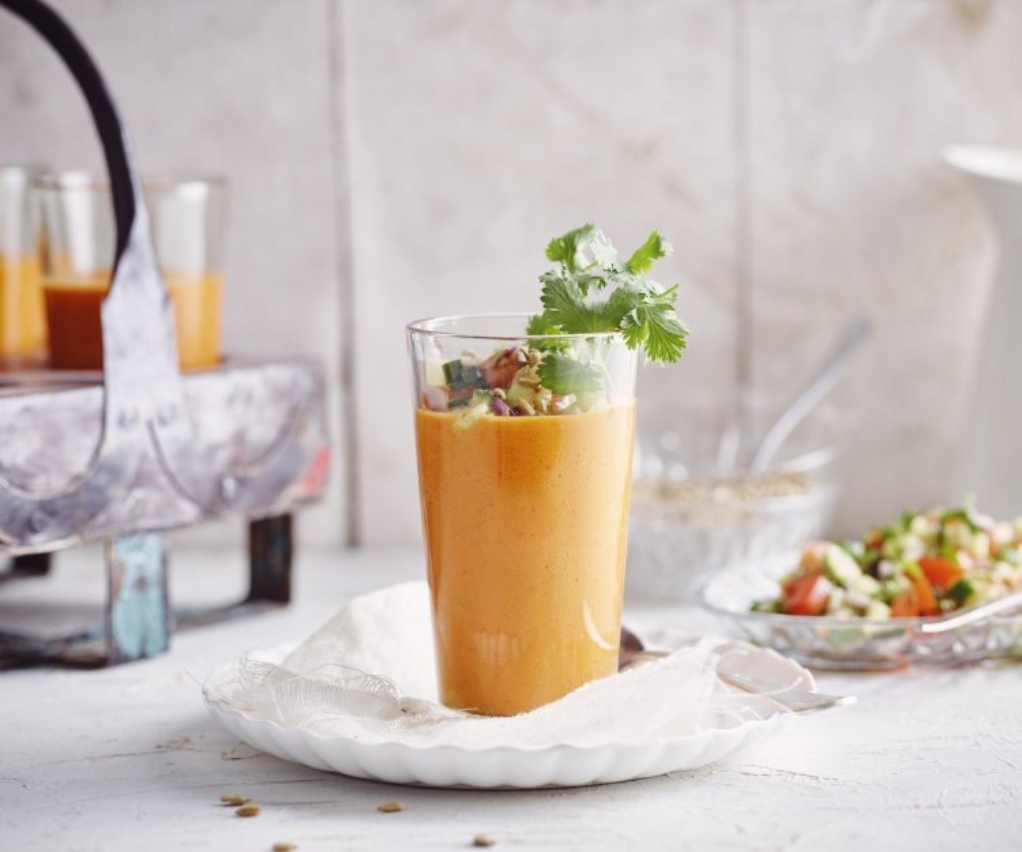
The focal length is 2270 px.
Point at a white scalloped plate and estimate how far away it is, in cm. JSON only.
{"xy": [510, 758], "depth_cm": 74.4}
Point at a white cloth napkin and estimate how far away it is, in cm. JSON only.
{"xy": [408, 709], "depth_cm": 79.7}
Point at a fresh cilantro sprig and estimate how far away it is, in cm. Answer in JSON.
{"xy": [620, 303], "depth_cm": 79.6}
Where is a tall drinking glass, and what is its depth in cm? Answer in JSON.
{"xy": [522, 506], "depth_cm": 80.3}
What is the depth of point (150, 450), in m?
0.950
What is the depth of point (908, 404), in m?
1.236
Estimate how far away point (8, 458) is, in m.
0.889
